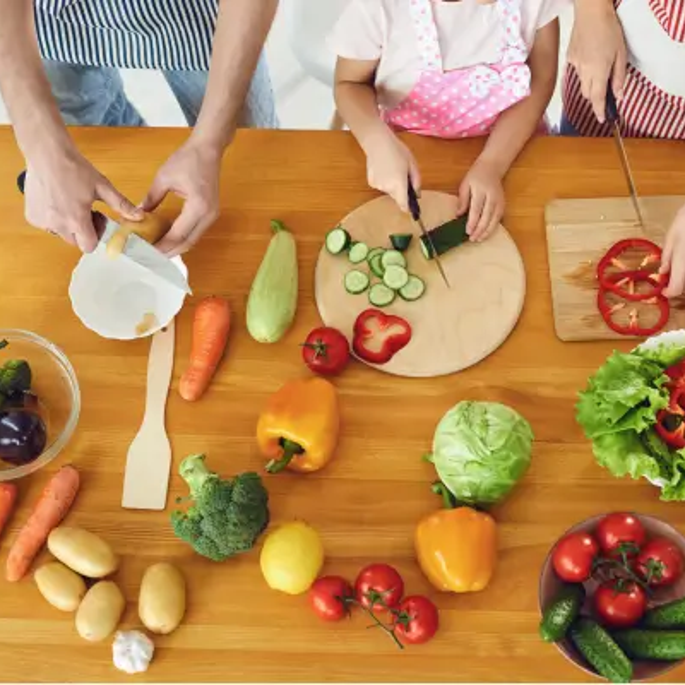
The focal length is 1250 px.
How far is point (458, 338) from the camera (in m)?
1.650
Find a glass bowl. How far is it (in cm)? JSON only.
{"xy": [43, 389], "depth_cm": 164.0}
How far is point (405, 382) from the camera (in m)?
1.638
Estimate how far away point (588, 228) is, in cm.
171.4
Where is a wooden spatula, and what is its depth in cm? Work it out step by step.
Pixel: (151, 432)
Opposite edges: (142, 507), (168, 322)
Apparent size = √((168 - 142)² + (507 - 322)²) = 187 px
Physical size ≈ 23.8 cm
Depth = focal length × physical size / apparent size = 1250 × 23.8 / 187 = 159.1 cm
